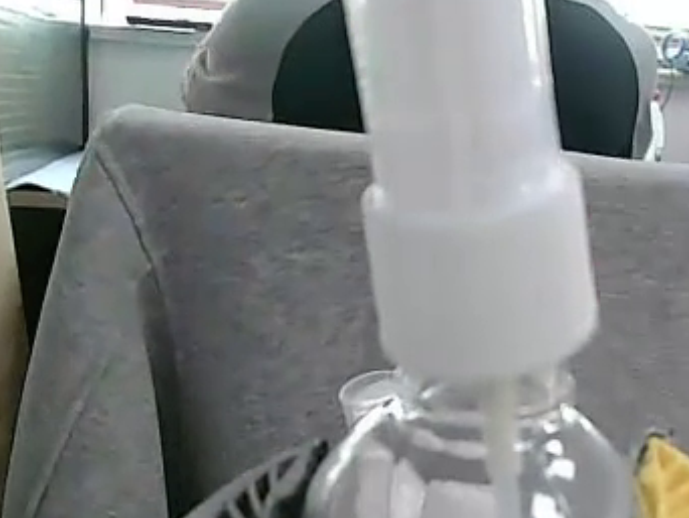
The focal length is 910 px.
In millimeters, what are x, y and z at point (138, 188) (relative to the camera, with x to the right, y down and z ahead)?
(-89, -30, 405)

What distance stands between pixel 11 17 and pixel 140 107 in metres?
1.845

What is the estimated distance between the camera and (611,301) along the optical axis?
0.379 metres

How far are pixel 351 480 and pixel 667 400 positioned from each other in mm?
317

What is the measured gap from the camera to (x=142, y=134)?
40.5 centimetres

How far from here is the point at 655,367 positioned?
1.255 ft

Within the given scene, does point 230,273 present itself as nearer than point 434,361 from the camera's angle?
No

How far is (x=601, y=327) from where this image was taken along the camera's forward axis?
38.0 cm

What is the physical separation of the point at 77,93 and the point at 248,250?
2.213 meters

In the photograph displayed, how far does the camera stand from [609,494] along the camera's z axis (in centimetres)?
10.0

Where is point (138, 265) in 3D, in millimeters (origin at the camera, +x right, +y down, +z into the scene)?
(-90, 3, 408)

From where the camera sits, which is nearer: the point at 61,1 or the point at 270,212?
the point at 270,212

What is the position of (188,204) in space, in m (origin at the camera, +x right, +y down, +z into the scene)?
(-0.067, -0.023, 0.402)

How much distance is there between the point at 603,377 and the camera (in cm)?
38.3

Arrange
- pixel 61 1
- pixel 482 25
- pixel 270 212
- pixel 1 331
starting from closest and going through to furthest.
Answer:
pixel 482 25 < pixel 270 212 < pixel 1 331 < pixel 61 1

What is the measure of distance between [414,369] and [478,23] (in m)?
0.037

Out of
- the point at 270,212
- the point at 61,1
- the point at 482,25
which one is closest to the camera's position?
the point at 482,25

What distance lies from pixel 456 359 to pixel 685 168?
32.5cm

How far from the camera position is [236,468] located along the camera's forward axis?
417 mm

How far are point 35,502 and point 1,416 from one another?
1054 mm

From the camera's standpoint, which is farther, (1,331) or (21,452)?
(1,331)

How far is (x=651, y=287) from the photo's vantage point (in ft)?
1.241

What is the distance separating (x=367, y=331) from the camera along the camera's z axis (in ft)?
1.298
